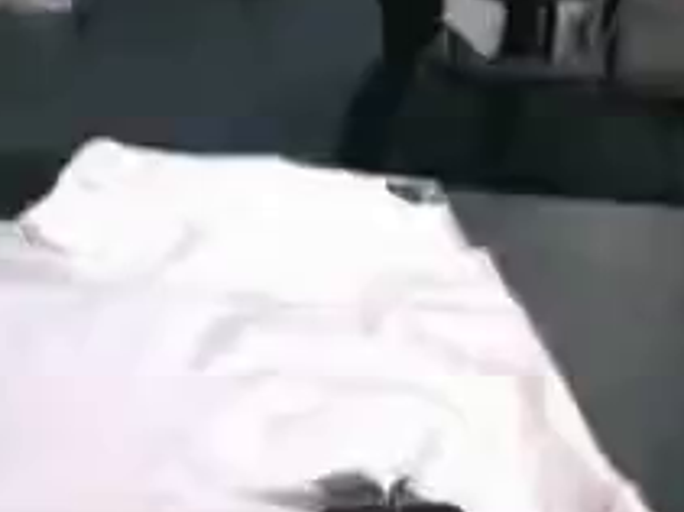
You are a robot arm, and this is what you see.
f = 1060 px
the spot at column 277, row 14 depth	455 cm
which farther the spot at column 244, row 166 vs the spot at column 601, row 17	The spot at column 601, row 17
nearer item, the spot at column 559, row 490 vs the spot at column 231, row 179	The spot at column 559, row 490
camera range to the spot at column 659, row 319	41 cm
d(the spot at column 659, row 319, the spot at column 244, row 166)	23 cm
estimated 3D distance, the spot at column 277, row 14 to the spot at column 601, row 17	261 cm
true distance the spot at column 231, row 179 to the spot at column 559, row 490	28 cm
